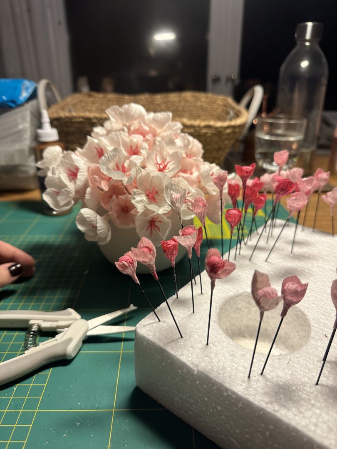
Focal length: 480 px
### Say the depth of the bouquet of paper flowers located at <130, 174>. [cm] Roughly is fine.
Close to 52 cm.

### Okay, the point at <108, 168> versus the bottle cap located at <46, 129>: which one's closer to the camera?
It's the point at <108, 168>.

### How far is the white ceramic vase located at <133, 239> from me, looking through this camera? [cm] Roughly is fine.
56 cm from the camera.

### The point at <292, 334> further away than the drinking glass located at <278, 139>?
no

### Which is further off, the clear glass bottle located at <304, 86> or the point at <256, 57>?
The point at <256, 57> is the more distant one.

